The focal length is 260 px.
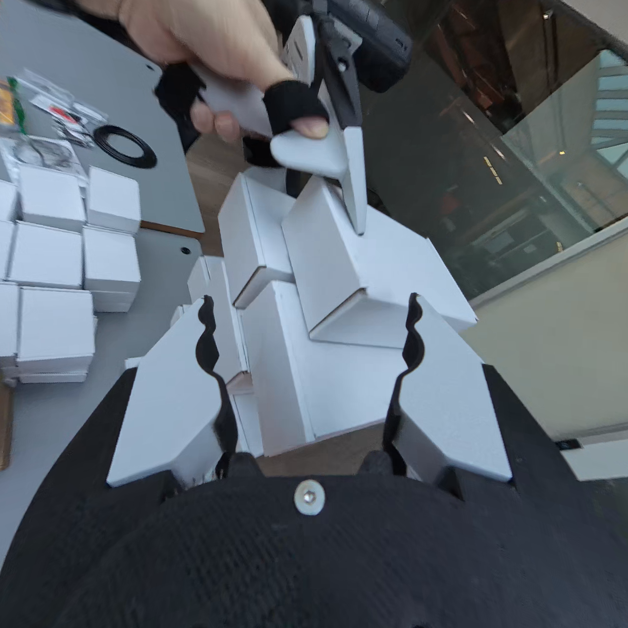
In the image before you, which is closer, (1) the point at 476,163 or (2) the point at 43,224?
(2) the point at 43,224

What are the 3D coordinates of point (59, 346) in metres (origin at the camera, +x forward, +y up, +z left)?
(0.512, -0.063, 0.494)

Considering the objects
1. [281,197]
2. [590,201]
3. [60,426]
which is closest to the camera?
[281,197]

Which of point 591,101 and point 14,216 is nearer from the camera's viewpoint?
point 14,216

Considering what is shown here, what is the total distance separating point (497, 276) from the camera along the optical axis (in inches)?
73.41

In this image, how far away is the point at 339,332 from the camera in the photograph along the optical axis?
17.5 cm

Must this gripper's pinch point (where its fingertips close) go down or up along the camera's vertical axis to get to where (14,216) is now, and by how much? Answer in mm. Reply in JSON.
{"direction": "up", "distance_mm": 226}

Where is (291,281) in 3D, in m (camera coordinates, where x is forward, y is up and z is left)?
(0.201, 0.025, 0.017)

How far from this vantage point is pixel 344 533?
4.5cm

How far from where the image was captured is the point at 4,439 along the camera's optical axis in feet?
1.626

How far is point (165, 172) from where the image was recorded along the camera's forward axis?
110.1 centimetres

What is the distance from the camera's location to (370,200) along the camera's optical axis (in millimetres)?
4789

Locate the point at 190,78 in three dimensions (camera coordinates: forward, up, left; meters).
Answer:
(0.169, 0.151, 0.079)

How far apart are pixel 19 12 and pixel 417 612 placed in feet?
6.409

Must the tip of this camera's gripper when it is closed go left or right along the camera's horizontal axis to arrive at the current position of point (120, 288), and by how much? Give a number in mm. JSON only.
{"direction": "left", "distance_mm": 495}

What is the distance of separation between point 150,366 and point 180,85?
187 millimetres

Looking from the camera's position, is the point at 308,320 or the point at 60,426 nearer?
the point at 308,320

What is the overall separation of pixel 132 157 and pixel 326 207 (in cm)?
121.6

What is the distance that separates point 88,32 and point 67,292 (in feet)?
5.008

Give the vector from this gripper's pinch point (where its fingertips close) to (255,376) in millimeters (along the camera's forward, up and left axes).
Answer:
(30, -57, 39)

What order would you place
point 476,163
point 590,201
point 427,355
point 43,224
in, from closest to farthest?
point 427,355 → point 43,224 → point 590,201 → point 476,163

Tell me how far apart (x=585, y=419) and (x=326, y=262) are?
2202mm

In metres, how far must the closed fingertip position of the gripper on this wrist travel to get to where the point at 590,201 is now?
2.240

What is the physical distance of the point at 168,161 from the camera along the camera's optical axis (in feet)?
3.752

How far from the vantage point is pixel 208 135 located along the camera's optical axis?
288.9cm

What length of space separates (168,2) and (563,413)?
2.312 m

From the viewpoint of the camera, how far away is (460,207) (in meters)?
2.042
